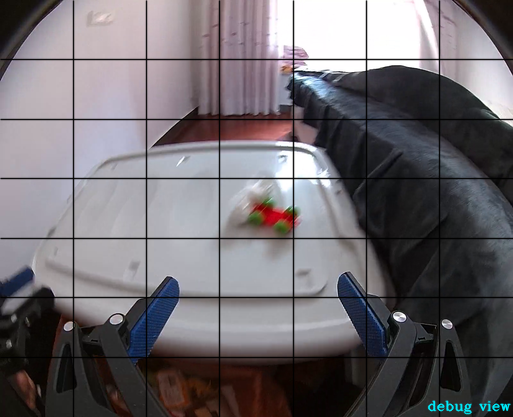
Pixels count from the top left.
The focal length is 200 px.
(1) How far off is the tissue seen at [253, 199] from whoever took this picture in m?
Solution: 0.287 m.
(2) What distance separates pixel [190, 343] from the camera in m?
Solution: 0.164 m.
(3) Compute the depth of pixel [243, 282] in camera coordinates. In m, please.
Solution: 0.220 m.
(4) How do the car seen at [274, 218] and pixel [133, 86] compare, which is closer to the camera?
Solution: The car seen at [274, 218].
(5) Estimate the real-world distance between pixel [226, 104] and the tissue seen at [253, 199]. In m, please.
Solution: 1.804 m.
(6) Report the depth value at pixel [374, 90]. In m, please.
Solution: 0.353 m.
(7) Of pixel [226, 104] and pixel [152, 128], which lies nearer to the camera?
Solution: Pixel [152, 128].
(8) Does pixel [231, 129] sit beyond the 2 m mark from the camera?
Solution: Nope.
